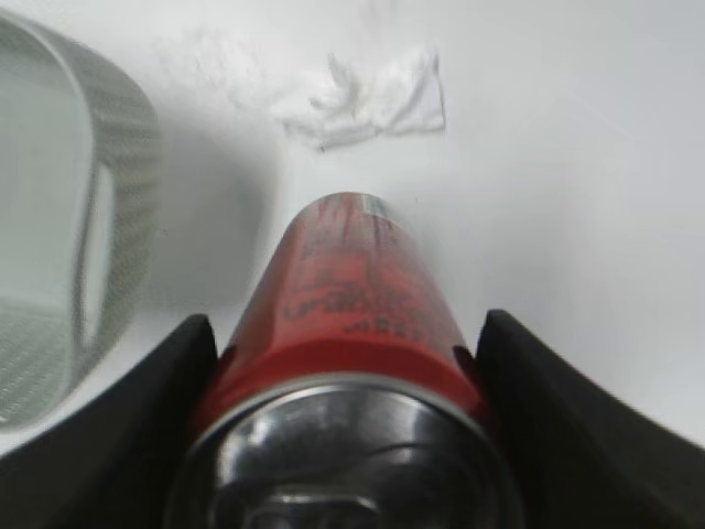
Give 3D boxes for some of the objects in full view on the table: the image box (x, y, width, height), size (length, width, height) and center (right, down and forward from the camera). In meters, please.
1. crumpled white tissue: [270, 46, 175, 103]; [0.095, 0.046, 0.041]; [0.003, -0.093, 0.306] m

